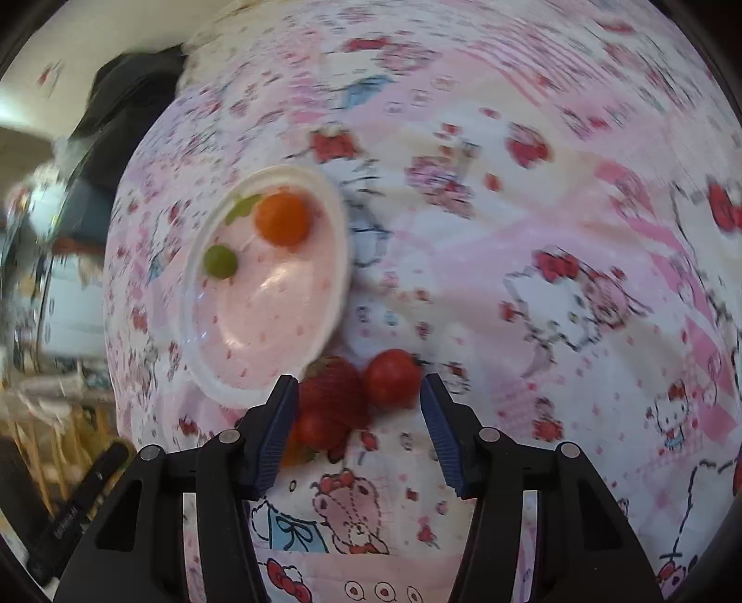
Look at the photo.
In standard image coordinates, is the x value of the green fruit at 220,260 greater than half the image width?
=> no
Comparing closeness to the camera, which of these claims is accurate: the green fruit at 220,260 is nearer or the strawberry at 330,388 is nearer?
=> the strawberry is nearer
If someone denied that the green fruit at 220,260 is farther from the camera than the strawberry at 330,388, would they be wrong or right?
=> wrong
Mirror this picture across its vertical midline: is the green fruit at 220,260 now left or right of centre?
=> right
